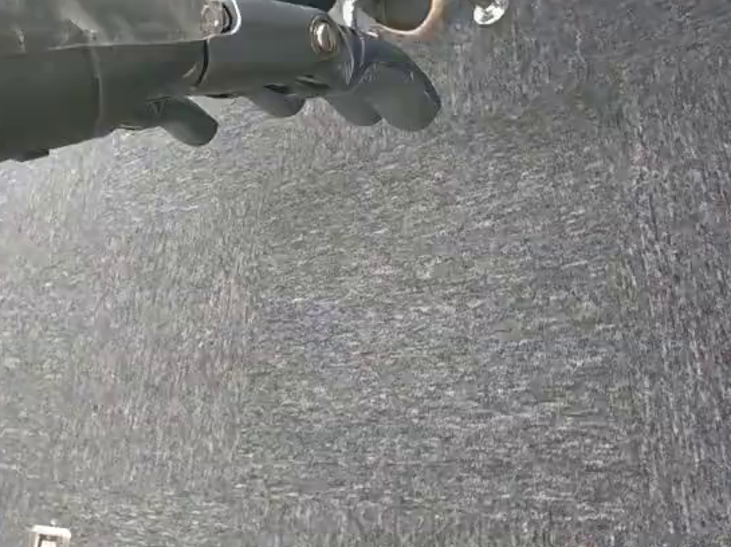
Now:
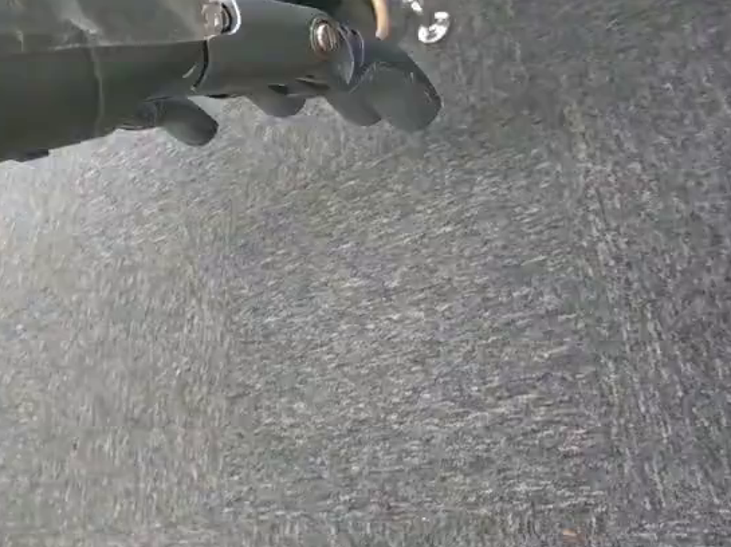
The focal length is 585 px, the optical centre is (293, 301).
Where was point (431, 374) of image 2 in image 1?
[456, 372]
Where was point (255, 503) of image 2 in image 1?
[268, 482]
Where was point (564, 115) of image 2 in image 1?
[621, 113]
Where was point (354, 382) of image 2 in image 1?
[377, 372]
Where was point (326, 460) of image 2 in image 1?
[343, 447]
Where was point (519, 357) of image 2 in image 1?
[550, 363]
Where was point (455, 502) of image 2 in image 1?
[470, 503]
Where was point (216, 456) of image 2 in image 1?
[233, 431]
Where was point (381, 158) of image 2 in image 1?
[424, 144]
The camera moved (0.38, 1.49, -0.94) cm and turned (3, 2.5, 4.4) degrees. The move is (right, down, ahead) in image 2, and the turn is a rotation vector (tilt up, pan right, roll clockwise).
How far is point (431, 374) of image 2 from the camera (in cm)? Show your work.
Match in image 1: (456, 372)
Lens distortion: small
Without the rotation = (456, 372) rotated by (-3, -2.5, -4.4) degrees = (436, 391)
Disparity in y = 391 - 374 = 17 px
Pixels from centre = 391 - 301 = 90 px
Depth = (focal length * move down - pixels from centre * move ahead) / disparity = (585 * 1.49 - 90 * (-0.94)) / 17 = (871.65 - (-84.6)) / 17 = 956.25 / 17 = 56.2 cm
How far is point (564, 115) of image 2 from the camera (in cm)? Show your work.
Match in image 1: (621, 113)
Lens distortion: small
Without the rotation = (621, 113) rotated by (-3, -2.5, -4.4) degrees = (570, 127)
Disparity in y = 127 - 115 = 12 px
Pixels from centre = 127 - 301 = -174 px
Depth = (focal length * move down - pixels from centre * move ahead) / disparity = (585 * 1.49 - (-174) * (-0.94)) / 12 = (871.65 - 163.56) / 12 = 708.09 / 12 = 59.0 cm
